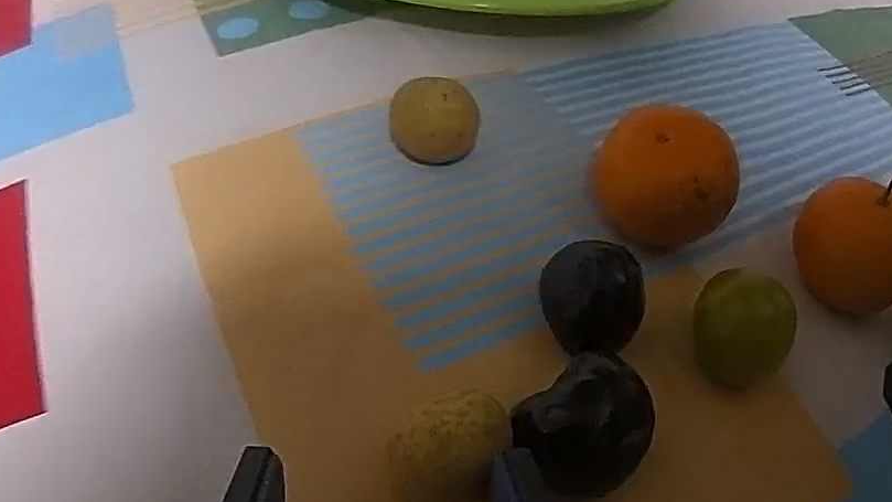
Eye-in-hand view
**Do you know how wide the yellowish fruit seen at (433, 115) is? Measure in inches. Tell me briefly.**
About 1.0 inches across.

**Can you estimate how far the yellowish fruit seen at (433, 115) is from the large orange seen at (666, 175)? Measure in inches. Tell me briefly.**
Close to 2.7 inches.

**Give me the depth of the yellowish fruit seen at (433, 115). Measure in inches. Tell me briefly.**
That's 7.5 inches.

